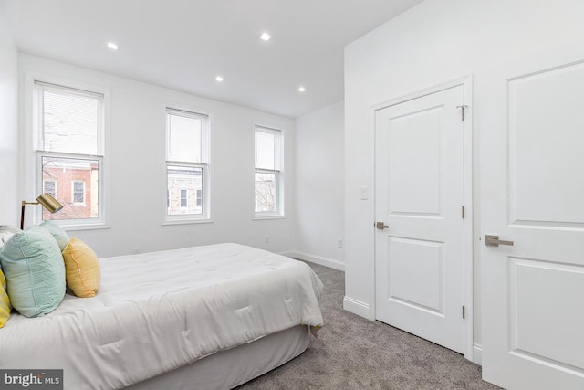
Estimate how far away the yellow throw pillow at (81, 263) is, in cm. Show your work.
Opposite edges: (78, 238), (86, 297)
Actual size ≈ 33.0 cm
Apparent size = √((86 − 78)² + (297 − 238)²) = 60 px
Focal length ≈ 280 px
Depth = focal length × actual size ÷ apparent size = 280 × 33.0 ÷ 60 = 154.0 cm
